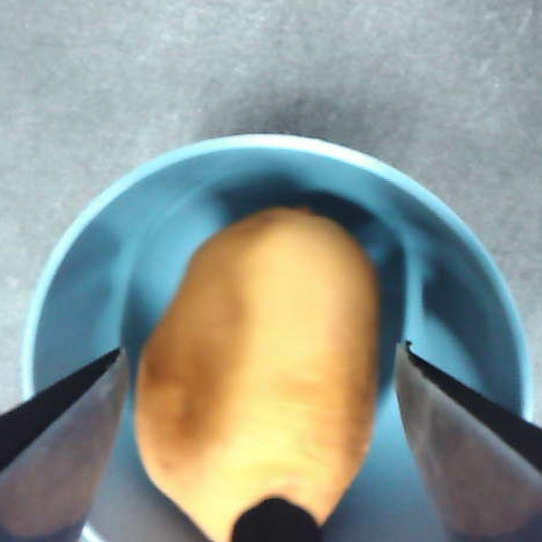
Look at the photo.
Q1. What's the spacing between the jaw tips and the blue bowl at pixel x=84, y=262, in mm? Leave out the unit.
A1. 54

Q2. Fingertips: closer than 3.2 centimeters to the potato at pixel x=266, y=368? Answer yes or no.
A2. yes

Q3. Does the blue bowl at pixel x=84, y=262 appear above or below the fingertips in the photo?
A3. above

